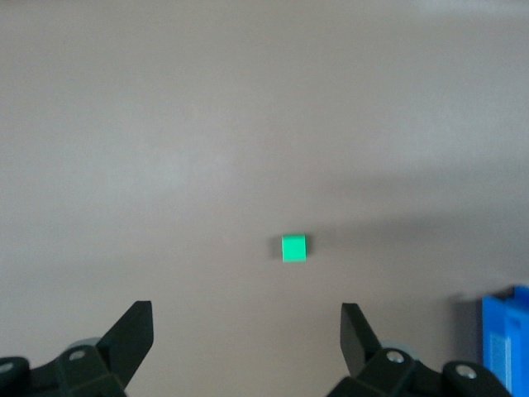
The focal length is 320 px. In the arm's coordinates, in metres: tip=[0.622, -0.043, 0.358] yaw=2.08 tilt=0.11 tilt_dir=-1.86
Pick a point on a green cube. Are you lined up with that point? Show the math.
Green cube: at (294, 246)
Spot straight below the gripper: (278, 239)
Error right in the image ≈ 0.026 m
Error up in the image ≈ -0.007 m
Image right, in the arm's axes = (cos(yaw), sin(yaw)) = (cos(2.08), sin(2.08)) = (-0.487, 0.873)
Image up, in the arm's axes = (-sin(yaw), cos(yaw)) = (-0.873, -0.487)
Move = error right × image right + error up × image up = 0.026 × (-0.487, 0.873) + (-0.007) × (-0.873, -0.487) = (-0.007, 0.026) m
Target = tip + move = (0.622, -0.043) + (-0.007, 0.026) = (0.615, -0.017) m
Distance to move = √((-0.007)² + 0.026²) = 0.027 m
Lined up (within 0.02 m)? 0.027 ≥ 0.02, so no
